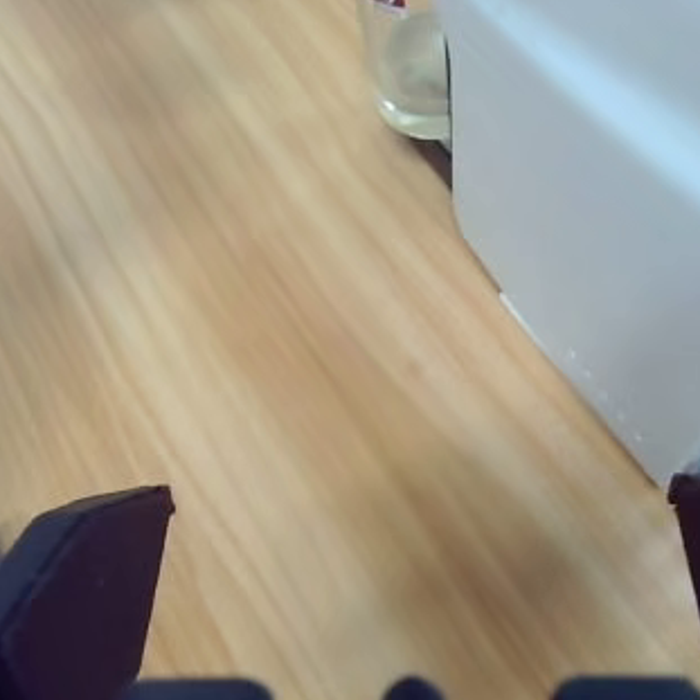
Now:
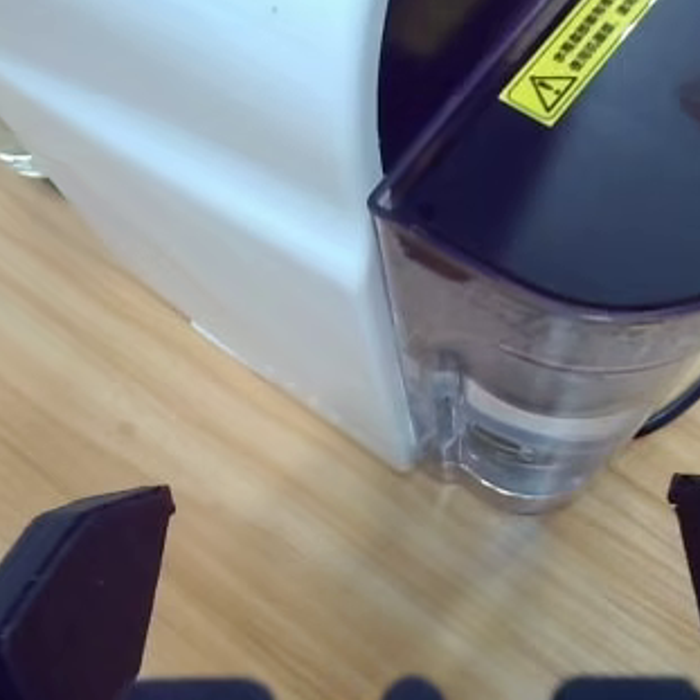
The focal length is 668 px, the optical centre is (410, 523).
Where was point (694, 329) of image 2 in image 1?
out of view
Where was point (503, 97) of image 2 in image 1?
out of view
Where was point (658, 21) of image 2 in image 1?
out of view
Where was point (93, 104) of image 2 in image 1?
[619, 79]
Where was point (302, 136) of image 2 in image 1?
out of view
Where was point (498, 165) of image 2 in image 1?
out of view
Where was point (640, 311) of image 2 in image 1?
out of view
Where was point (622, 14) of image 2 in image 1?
out of view
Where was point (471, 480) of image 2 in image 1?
out of view
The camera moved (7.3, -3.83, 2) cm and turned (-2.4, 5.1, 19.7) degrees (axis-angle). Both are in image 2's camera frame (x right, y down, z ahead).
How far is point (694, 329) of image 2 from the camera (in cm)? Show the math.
Same point in image 1: out of view, so can't triangulate
Estimated depth ~ 12.3 cm
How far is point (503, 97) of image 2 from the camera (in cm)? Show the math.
Same point in image 1: out of view, so can't triangulate
Estimated depth ~ 12.6 cm
